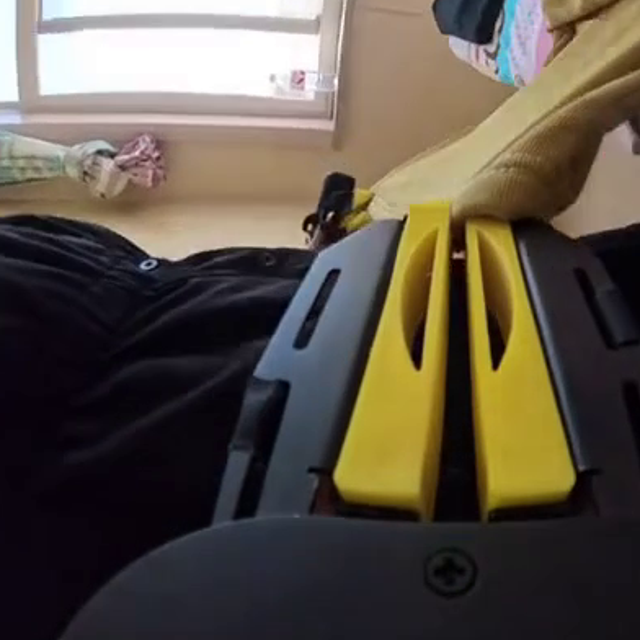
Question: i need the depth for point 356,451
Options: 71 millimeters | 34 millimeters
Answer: 71 millimeters

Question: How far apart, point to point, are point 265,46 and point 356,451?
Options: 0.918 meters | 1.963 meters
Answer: 1.963 meters

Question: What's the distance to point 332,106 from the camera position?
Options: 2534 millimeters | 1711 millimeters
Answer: 1711 millimeters

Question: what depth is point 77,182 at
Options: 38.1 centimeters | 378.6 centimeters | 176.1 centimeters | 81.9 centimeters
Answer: 176.1 centimeters

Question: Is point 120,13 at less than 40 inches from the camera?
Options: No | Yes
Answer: No

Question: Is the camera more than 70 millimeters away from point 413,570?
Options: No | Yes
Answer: No

